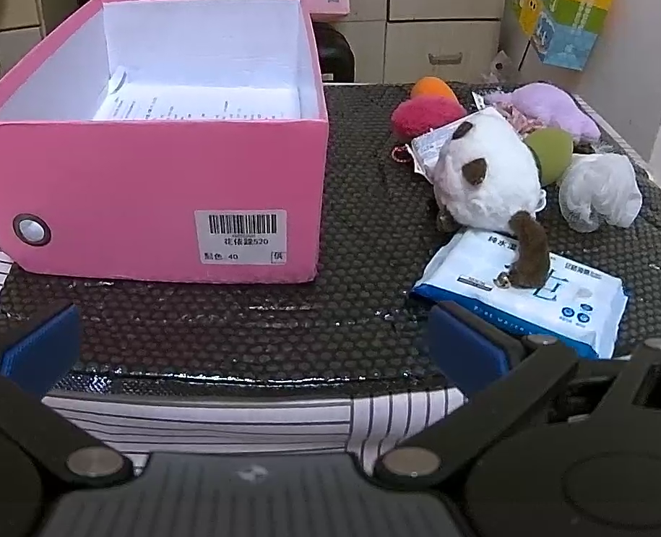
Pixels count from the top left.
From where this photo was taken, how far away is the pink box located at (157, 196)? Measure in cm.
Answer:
27.5 centimeters.
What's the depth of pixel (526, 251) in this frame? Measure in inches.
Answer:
12.5 inches.
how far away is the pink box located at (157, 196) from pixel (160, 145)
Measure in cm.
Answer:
3.2 centimeters.
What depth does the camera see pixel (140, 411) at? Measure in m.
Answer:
0.256 meters.
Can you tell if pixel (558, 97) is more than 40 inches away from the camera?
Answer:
No.
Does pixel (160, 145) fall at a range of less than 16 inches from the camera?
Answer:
Yes.
